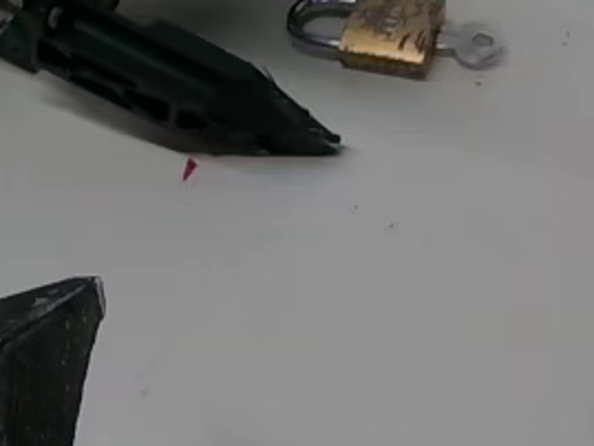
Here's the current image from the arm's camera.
The spot at (182, 73) is how far from the camera? Answer: 8 in
what is distance of the spot at (336, 89) to the camera Answer: 9 in
Find out if the spot at (250, 18) is farther than 4.5 in from the camera
Yes or no? Answer: yes
How long would a straight line from the spot at (9, 102) to the spot at (250, 18) be? Answer: 3 in
